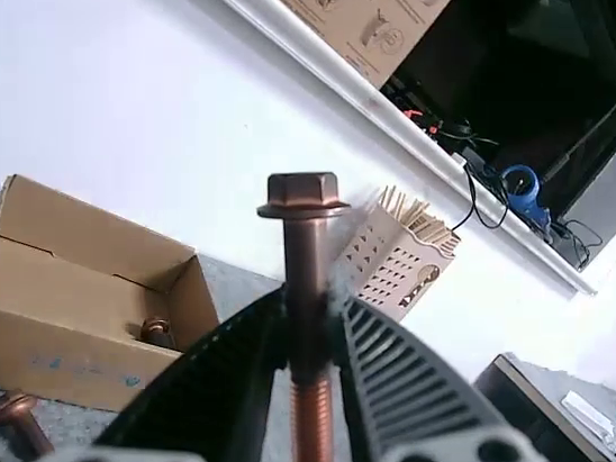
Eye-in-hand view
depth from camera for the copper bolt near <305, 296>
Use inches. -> 4.5 inches.
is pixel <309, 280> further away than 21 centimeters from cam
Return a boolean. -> False
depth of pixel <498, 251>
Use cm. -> 94.7 centimeters.
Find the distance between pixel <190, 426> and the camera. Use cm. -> 8.8 centimeters.
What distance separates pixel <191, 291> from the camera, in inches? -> 16.5 inches.
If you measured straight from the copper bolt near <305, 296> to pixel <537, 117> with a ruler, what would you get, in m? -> 1.503 meters.
